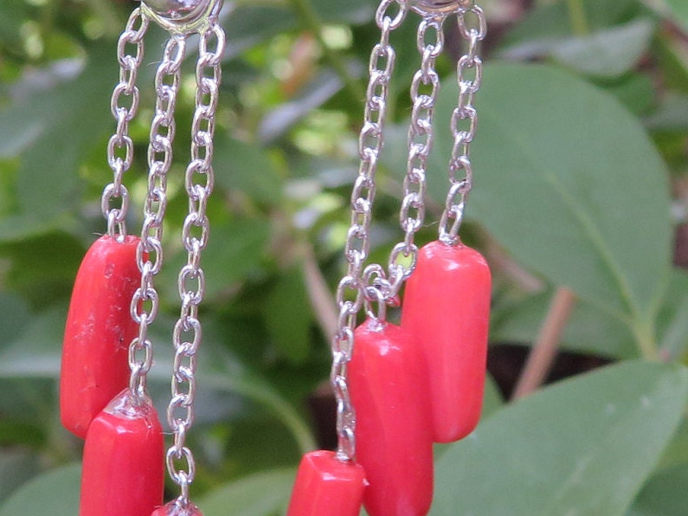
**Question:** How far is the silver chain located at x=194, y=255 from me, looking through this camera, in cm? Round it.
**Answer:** 10 cm.

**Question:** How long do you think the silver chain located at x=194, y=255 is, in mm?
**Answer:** 26 mm.

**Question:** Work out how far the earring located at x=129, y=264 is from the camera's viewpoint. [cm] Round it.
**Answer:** 11 cm.

